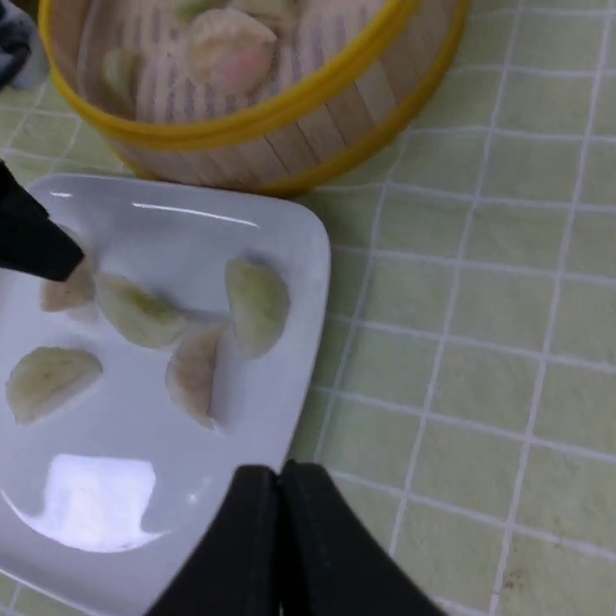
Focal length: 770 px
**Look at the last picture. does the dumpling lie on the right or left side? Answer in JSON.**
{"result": "left"}

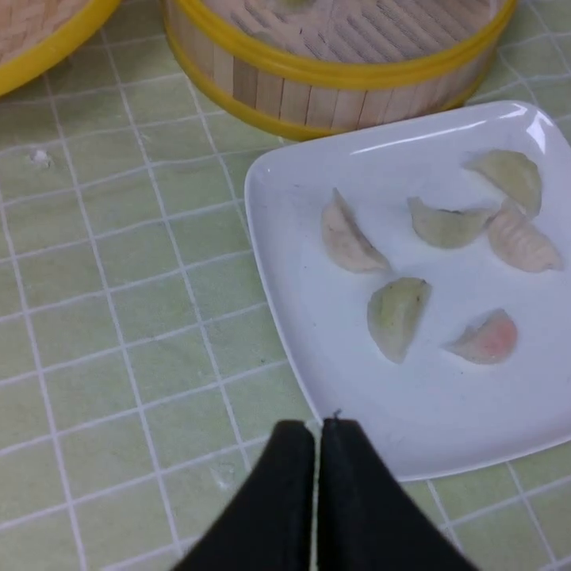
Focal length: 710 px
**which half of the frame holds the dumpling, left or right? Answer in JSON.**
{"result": "right"}

